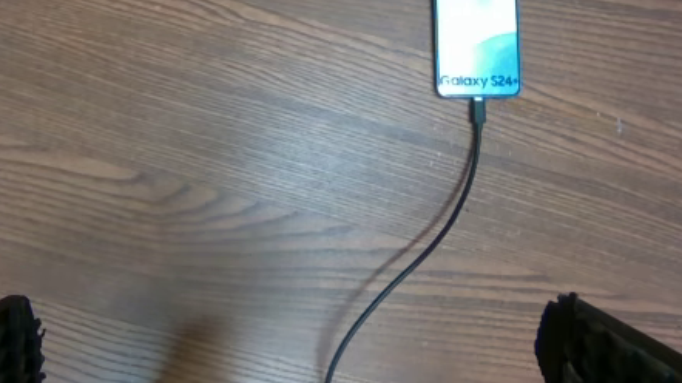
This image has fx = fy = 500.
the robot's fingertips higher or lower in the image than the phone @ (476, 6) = lower
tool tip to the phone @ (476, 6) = 41.3 centimeters
